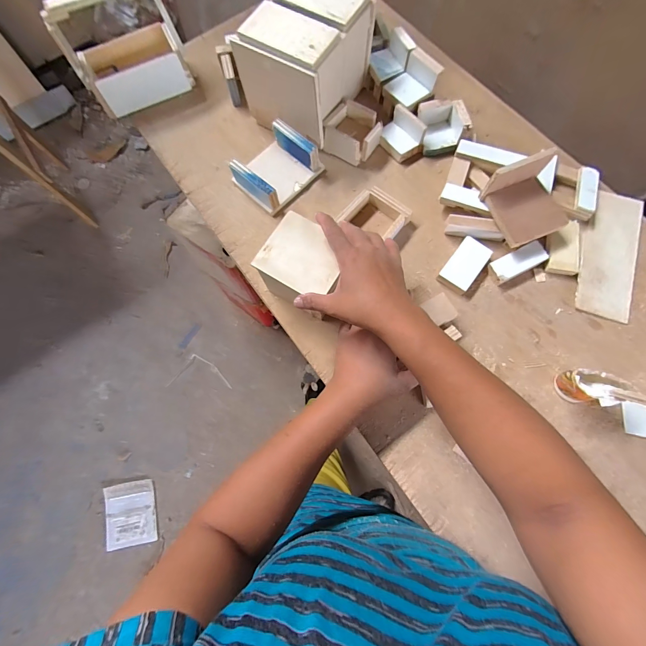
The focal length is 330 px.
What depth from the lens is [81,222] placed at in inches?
55.89

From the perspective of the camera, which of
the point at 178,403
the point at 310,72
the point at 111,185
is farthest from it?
the point at 111,185

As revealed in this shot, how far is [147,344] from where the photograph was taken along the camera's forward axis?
1265 mm

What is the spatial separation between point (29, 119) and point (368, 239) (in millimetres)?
2003

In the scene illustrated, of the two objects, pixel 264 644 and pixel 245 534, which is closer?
pixel 264 644

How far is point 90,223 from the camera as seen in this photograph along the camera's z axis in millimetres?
1431

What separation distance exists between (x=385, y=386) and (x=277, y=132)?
418 millimetres

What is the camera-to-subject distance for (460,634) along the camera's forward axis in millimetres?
210

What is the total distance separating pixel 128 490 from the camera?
1.129 meters

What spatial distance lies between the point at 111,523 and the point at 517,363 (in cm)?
131.3

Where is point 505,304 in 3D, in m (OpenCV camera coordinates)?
(0.257, -0.027, 0.469)

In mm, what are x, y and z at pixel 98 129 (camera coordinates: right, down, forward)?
(-1063, -915, 1572)

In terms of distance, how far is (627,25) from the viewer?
529 mm

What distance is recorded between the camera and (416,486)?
0.412 meters

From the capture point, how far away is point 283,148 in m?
0.532

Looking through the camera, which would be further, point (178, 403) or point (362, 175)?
point (178, 403)

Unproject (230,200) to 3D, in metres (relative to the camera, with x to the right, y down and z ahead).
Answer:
(-0.150, -0.197, 0.537)

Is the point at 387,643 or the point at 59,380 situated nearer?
the point at 387,643

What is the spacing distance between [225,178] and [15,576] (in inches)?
56.96

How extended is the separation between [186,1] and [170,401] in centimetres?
174.2

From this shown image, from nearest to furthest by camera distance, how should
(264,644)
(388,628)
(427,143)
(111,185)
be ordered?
(264,644) → (388,628) → (427,143) → (111,185)

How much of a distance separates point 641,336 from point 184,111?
0.785 m

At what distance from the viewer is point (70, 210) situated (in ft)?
4.587
